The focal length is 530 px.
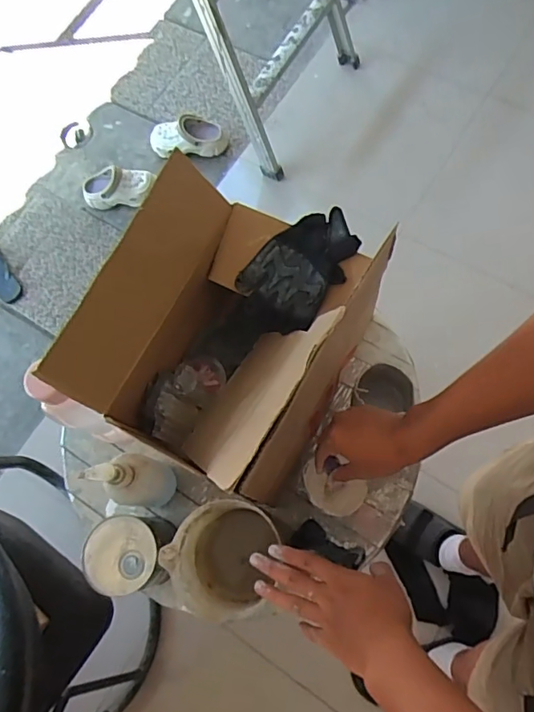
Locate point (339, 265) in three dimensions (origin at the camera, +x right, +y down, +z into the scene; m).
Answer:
(0.101, -0.125, 0.733)

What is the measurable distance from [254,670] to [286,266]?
1.183 metres

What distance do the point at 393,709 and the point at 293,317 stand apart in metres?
0.492

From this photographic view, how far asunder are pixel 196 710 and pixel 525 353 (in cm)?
136.4

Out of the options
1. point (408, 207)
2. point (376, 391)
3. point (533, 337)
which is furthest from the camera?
point (408, 207)

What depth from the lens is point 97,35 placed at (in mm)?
2183

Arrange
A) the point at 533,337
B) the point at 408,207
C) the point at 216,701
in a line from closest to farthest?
the point at 533,337 < the point at 216,701 < the point at 408,207

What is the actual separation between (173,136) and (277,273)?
124.5cm

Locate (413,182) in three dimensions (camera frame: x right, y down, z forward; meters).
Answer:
(0.524, -0.621, 1.888)

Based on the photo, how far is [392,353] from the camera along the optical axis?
0.885 meters

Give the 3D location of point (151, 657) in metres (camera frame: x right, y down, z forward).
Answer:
(-0.298, 0.781, 1.365)

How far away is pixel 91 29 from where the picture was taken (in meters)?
2.184

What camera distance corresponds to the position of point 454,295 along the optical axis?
1.525m

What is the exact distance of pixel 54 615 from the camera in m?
1.020

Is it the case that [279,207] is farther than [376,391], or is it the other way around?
[279,207]

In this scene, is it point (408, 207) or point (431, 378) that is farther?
point (408, 207)

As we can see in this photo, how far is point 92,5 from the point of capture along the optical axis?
86.96 inches

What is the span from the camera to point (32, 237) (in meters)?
1.822

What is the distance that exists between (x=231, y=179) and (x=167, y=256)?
48.97 inches

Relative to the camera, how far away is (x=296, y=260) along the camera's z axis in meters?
0.746

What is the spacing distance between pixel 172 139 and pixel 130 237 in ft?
4.200

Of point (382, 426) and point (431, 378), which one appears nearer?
point (382, 426)

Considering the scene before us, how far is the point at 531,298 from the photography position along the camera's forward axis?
4.875 feet
